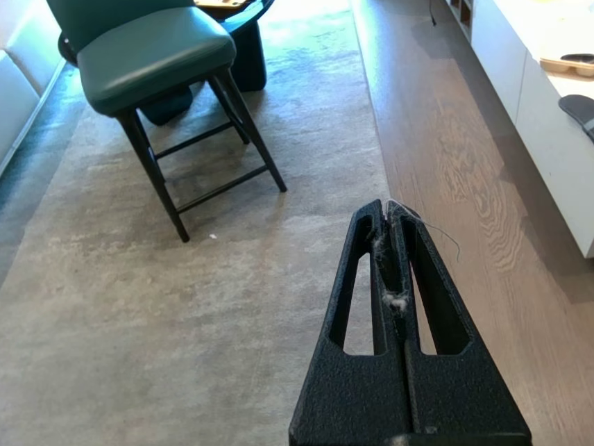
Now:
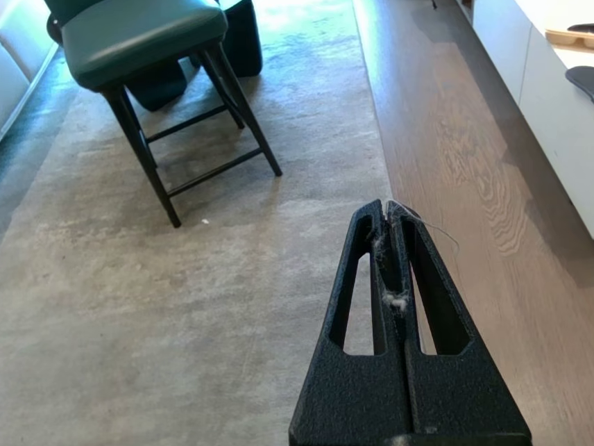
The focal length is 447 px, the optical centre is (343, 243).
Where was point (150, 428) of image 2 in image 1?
[164, 438]
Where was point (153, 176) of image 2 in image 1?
[162, 192]
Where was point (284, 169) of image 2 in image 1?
[288, 184]
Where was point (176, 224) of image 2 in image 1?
[185, 238]
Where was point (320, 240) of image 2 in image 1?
[324, 255]
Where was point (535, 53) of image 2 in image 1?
[530, 77]
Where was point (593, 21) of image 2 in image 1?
[584, 52]
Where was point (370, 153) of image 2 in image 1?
[371, 169]
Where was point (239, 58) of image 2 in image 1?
[243, 74]
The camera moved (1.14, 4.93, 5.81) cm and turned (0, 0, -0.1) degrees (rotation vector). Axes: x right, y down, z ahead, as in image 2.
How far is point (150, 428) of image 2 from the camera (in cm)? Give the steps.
Same point in image 1: (164, 438)
Lens distortion: small
With the camera's turn undone = (164, 438) rotated by (0, 0, 0.1) degrees = (164, 438)
Disparity in x = 164 − 150 = 14 px
Pixels from centre = 164 − 343 = -179 px
Depth = (focal length × move right − pixels from centre × move ahead) ÷ disparity = (447 × 1.14 − (-179) × 5.81) ÷ 14 = (509.58 − (-1039.99)) ÷ 14 = 1549.57 ÷ 14 = 110.7 cm
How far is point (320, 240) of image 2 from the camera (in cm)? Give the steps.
Same point in image 1: (324, 255)
Lens distortion: small
With the camera's turn undone = (324, 255) rotated by (0, 0, 0.1) degrees = (324, 255)
Disparity in y = 255 − 240 = 15 px
Pixels from centre = 255 − 243 = 12 px
Depth = (focal length × move down − pixels from centre × move ahead) ÷ disparity = (447 × 4.93 − 12 × 5.81) ÷ 15 = (2203.71 − 69.72) ÷ 15 = 2133.99 ÷ 15 = 142.3 cm
